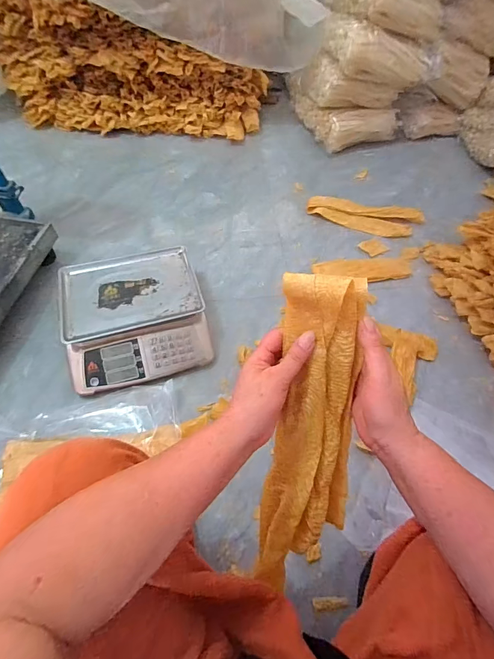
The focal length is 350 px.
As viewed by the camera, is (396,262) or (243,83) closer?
(396,262)

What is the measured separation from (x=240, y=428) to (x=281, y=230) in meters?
1.012

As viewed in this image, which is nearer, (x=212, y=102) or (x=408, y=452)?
(x=408, y=452)

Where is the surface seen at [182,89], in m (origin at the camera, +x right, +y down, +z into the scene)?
(-0.274, -1.031, 1.465)

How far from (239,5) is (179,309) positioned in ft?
3.976

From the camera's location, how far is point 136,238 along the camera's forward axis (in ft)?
3.870

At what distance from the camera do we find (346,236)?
1.216 m

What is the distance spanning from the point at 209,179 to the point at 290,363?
1140 millimetres

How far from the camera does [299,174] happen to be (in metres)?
1.459

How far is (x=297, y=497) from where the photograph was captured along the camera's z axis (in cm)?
42.5

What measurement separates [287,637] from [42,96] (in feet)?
6.119

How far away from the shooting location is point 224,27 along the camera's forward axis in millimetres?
1264

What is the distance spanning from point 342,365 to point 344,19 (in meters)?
1.547

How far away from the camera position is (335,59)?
1.313m

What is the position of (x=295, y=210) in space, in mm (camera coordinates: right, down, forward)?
(185, -447, 1278)

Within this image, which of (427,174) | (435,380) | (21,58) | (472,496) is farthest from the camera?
(21,58)

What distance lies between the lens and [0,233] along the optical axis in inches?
38.71

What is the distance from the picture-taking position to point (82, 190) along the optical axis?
1300 mm

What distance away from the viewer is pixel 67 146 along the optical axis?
1.416 m

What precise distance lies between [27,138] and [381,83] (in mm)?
1445

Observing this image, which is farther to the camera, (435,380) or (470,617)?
(435,380)

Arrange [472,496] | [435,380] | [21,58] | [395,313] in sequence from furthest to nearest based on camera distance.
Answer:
[21,58] > [395,313] > [435,380] > [472,496]

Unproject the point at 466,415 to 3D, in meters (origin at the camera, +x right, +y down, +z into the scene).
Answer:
(0.555, 0.214, 0.879)
